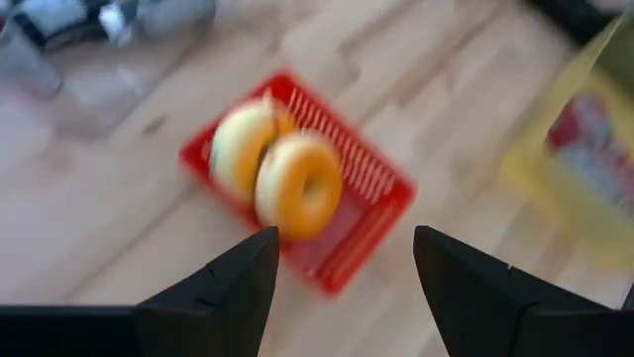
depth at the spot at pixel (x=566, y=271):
33.0 centimeters
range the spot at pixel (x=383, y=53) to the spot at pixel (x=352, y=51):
3.8 centimeters
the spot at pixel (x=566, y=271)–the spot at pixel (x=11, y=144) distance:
52.6 centimeters
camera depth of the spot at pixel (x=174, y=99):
29.6 centimeters
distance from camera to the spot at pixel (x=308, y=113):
27.1 centimeters
